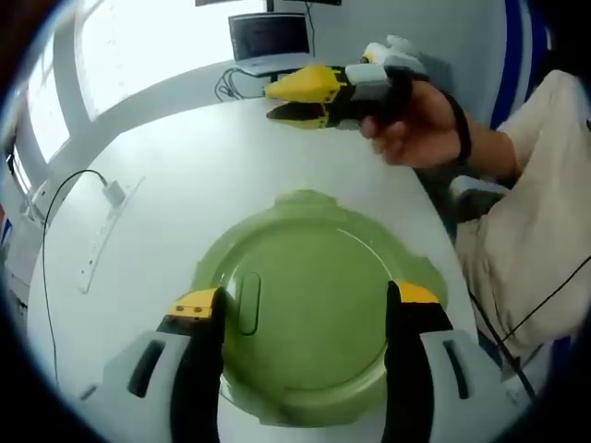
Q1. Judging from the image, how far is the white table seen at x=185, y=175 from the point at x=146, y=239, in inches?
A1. roughly 5.8 inches

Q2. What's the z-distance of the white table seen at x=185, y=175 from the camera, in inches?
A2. 12.7 inches from the camera.

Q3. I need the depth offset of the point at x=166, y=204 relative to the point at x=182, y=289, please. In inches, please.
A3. Something like 3.5 inches.

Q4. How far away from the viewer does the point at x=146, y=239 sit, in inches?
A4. Depth: 8.9 inches.

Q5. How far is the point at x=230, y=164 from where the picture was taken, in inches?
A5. About 13.2 inches from the camera.

